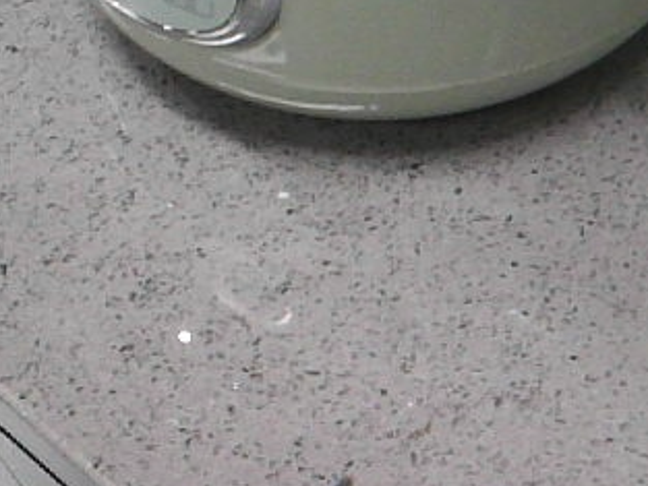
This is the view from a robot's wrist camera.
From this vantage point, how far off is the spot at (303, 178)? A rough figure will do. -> 35 cm
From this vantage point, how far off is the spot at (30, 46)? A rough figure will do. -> 39 cm
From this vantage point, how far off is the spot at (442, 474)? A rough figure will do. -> 29 cm
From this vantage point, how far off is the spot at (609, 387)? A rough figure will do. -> 30 cm
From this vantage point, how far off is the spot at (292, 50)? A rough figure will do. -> 31 cm
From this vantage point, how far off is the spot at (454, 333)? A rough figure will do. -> 31 cm
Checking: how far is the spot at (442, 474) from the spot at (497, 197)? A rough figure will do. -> 10 cm
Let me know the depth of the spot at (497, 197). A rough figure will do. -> 35 cm
